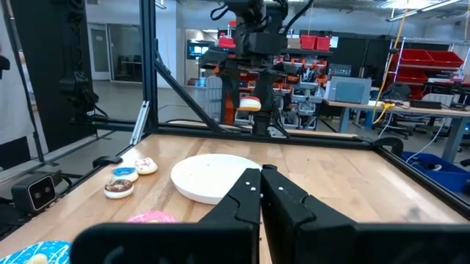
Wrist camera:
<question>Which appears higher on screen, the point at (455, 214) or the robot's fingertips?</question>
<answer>the robot's fingertips</answer>
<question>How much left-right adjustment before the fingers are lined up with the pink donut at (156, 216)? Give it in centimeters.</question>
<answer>12.6 cm to the left</answer>
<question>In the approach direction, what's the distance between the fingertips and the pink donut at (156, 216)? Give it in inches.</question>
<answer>roughly 7.0 in</answer>
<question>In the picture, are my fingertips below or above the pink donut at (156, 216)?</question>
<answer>above</answer>
